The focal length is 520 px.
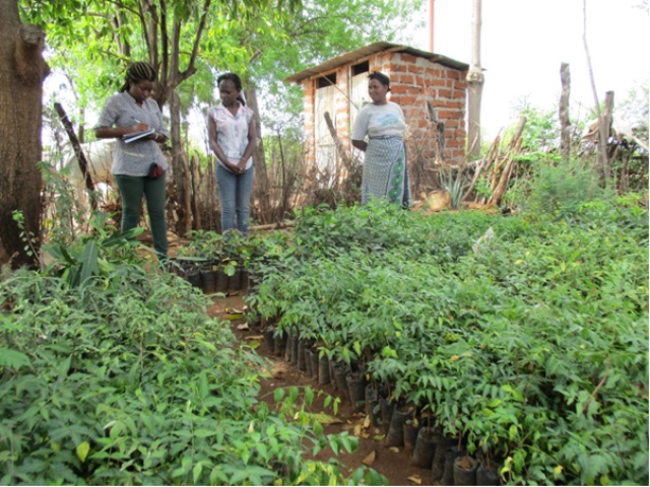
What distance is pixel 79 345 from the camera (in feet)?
6.83

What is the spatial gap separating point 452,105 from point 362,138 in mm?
4590

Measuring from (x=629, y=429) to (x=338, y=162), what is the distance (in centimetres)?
645

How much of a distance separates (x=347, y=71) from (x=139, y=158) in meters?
6.58

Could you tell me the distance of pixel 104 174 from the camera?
21.7ft

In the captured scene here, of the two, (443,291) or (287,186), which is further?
(287,186)

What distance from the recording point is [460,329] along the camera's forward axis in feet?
7.88

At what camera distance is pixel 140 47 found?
13.5m

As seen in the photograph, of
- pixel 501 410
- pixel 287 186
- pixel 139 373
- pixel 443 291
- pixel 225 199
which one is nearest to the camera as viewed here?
pixel 501 410

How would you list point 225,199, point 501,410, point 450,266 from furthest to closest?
point 225,199 > point 450,266 > point 501,410

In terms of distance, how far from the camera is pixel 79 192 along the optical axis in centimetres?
599

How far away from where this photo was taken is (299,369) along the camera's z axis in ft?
10.1

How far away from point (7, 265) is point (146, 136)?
1427mm

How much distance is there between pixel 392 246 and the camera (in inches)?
156

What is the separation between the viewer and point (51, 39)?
6.56 m

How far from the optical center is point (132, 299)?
241 cm

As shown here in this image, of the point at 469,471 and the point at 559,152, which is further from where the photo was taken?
the point at 559,152

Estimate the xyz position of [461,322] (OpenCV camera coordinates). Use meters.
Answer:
(0.66, 0.38, 2.50)

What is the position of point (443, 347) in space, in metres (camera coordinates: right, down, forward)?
(0.50, 0.44, 2.18)

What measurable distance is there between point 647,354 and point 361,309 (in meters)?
1.49

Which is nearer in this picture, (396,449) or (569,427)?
(569,427)

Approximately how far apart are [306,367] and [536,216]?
294 centimetres

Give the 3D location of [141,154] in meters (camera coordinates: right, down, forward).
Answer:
(-1.43, -0.69, 4.02)
